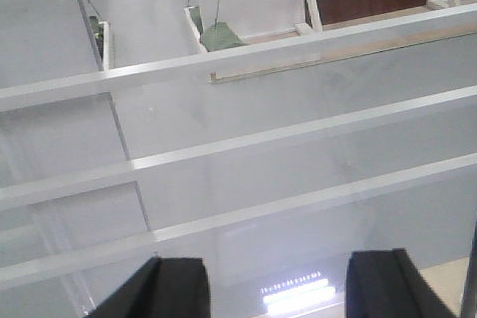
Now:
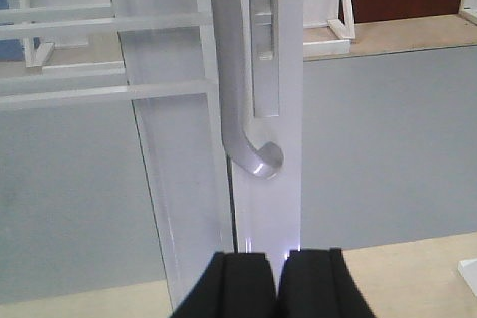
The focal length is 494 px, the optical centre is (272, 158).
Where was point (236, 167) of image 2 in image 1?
hidden
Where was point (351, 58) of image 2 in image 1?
[323, 65]
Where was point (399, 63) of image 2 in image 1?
[371, 66]
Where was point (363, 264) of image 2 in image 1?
hidden
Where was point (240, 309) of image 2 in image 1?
on the gripper
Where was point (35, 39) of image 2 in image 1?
out of view
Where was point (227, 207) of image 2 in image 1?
out of view
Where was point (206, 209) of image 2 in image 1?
out of view
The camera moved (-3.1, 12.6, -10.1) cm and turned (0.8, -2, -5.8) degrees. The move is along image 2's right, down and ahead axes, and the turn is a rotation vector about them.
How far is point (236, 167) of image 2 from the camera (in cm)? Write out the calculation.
Match in image 1: hidden, so can't triangulate
Estimated depth ≈ 54.0 cm
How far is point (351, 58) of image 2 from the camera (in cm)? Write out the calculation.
Match in image 1: (323, 65)
Lens distortion: small
Without the rotation = (323, 65) rotated by (-0.8, 2, 5.8) degrees = (349, 78)
Shift in y = 78 - 58 = 20 px
Pixels from centre = 78 - 158 = -80 px
Depth = (focal length * move down - pixels from centre * move ahead) / shift = (494 * 12.6 - (-80) * (-10.1)) / 20 = (6224.4 - 808) / 20 = 5416.4 / 20 = 270.8 cm
